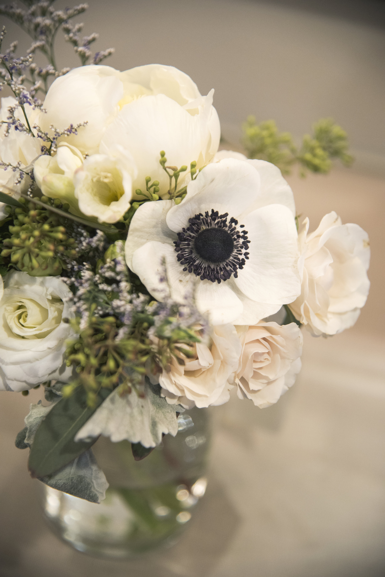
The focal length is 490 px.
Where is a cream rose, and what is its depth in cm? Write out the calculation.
Location: (332, 276)
Opposite edges: (325, 334), (337, 216)
Size in the image = √((337 − 325)² + (334 − 216)²) = 119 px
Actual size ≈ 6.1 cm
Depth = focal length × actual size ÷ size in the image = 490 × 6.1 ÷ 119 = 25.1 cm
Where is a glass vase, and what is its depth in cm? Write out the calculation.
Location: (138, 494)
Opposite edges: (67, 542), (209, 440)
Size in the image = √((209 − 67)² + (542 − 440)²) = 175 px
Actual size ≈ 11.3 cm
Depth = focal length × actual size ÷ size in the image = 490 × 11.3 ÷ 175 = 31.6 cm
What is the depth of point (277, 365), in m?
0.23
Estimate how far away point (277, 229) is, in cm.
22.1
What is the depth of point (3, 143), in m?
0.23
